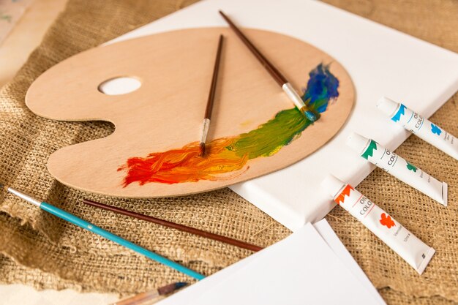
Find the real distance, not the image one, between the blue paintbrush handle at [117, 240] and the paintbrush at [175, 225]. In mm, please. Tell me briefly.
Somewhere around 46 millimetres.
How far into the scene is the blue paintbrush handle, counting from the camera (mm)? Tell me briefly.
596 millimetres.
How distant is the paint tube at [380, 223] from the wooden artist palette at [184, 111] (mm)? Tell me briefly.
Roughly 200 millimetres in a straight line.
